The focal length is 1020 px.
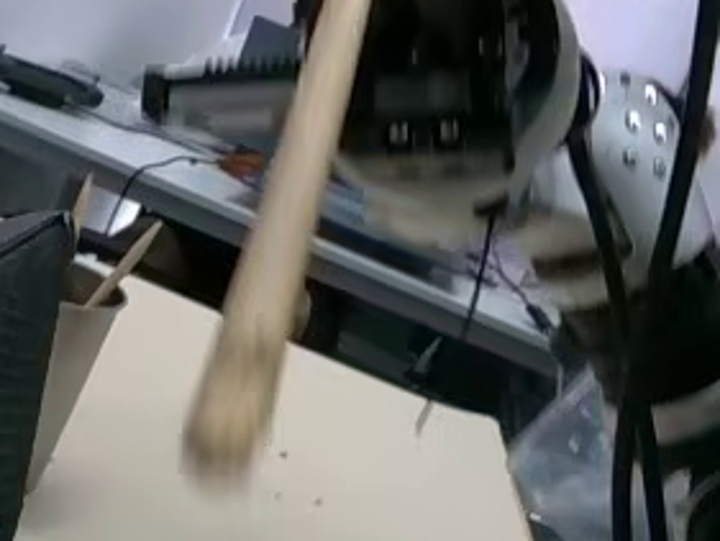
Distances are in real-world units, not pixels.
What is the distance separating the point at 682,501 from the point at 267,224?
28.7 centimetres

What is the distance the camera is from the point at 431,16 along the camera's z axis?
0.186 meters

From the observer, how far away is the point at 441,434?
0.739 metres

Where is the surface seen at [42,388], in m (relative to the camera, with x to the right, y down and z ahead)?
(-0.030, 0.011, 0.095)

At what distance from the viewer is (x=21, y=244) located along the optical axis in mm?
90

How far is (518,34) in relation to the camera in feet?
0.686

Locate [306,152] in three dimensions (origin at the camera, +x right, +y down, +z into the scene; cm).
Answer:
(-0.7, -1.5, 12.6)

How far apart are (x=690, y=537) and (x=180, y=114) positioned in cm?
23.9

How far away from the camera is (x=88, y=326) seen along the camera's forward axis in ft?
1.308

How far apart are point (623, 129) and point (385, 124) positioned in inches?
5.11

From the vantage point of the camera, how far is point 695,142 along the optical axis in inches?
11.23

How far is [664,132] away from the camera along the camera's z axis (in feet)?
1.035

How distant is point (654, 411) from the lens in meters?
0.349

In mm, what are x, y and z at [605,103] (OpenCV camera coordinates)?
(73, -50, 305)

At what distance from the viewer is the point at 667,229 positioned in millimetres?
295
